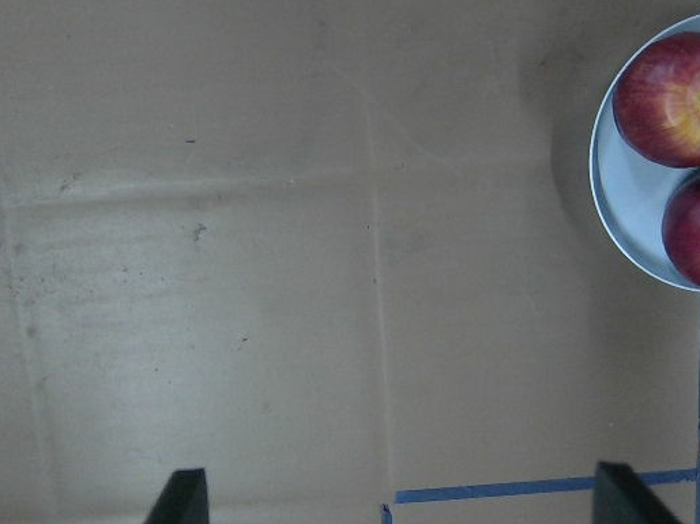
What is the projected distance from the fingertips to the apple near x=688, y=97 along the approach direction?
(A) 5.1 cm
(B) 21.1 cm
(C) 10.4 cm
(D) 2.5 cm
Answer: (B)
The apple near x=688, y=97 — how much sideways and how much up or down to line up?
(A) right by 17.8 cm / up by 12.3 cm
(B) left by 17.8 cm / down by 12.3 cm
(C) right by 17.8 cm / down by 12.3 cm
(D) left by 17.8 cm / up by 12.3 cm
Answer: (A)
